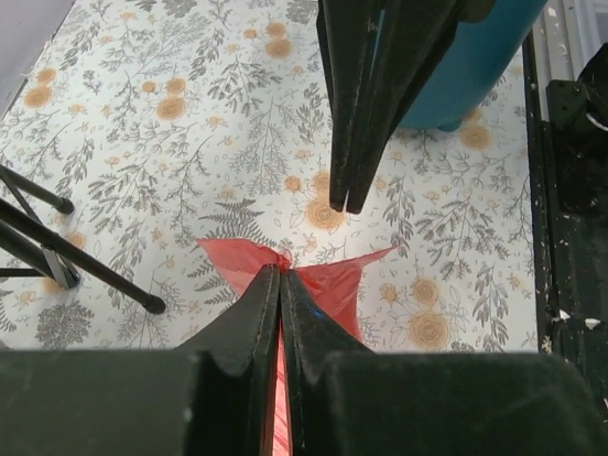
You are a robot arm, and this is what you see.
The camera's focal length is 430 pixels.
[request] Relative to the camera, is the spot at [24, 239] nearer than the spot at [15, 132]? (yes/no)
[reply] yes
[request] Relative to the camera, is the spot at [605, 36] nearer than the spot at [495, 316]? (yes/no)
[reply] no
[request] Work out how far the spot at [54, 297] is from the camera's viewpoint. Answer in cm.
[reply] about 46.9 cm
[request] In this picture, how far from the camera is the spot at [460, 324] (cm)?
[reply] about 45.3 cm
